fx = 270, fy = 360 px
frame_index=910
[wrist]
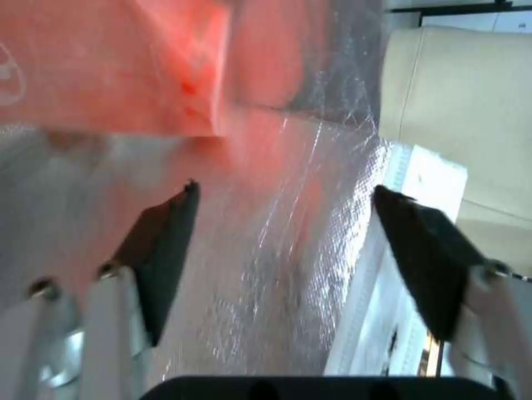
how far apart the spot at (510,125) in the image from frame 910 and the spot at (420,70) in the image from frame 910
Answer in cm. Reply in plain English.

Roughly 17.6 cm.

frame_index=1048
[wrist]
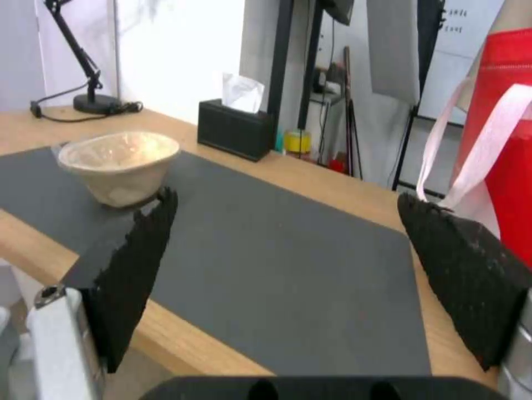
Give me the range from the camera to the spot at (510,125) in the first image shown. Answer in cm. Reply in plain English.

47.0 cm or so.

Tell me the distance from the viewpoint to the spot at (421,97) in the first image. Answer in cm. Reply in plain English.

Close to 54.1 cm.

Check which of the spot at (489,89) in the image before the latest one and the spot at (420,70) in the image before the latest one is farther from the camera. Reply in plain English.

The spot at (420,70) in the image before the latest one is the farther one.

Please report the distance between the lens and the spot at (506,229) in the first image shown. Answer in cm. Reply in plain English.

Its depth is about 51.1 cm.

